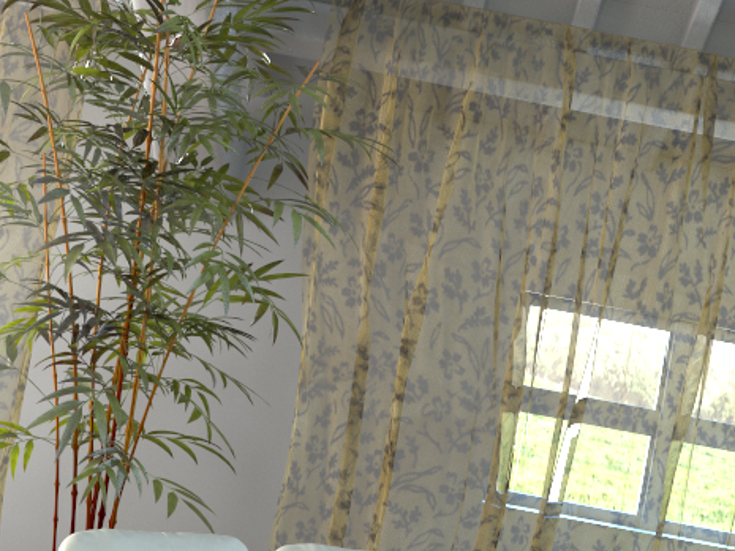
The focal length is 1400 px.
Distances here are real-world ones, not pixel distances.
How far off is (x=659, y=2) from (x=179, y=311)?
7.29 feet

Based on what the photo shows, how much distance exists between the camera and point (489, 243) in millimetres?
11298

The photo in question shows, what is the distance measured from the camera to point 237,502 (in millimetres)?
6035

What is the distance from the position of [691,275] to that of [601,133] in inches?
56.0

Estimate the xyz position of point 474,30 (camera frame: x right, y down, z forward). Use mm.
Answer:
(890, -2025, 11524)

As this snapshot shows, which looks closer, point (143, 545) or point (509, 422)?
point (143, 545)

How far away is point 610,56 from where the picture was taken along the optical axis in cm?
1119

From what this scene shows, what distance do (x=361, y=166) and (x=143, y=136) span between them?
8.00 m

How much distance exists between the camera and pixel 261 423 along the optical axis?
6.05 meters

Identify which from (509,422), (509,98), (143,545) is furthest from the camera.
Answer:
(509,422)

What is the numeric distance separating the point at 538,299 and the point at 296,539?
2700 mm

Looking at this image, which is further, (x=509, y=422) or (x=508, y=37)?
(x=509, y=422)

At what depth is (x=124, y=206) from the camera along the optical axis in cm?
612

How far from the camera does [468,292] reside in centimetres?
1127

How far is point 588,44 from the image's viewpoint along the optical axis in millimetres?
11252

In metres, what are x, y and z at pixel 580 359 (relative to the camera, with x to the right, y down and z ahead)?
(1.66, 0.65, 10.84)

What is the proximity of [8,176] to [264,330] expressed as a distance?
7.26 metres

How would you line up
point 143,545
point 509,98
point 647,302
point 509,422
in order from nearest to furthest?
point 143,545, point 647,302, point 509,98, point 509,422

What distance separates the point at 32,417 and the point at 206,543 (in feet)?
10.5

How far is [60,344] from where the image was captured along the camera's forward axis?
20.0ft

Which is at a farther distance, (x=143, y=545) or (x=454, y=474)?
(x=454, y=474)

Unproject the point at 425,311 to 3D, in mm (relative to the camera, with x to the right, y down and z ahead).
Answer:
(473, 291, 11252)

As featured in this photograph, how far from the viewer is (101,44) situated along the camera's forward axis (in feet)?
13.4
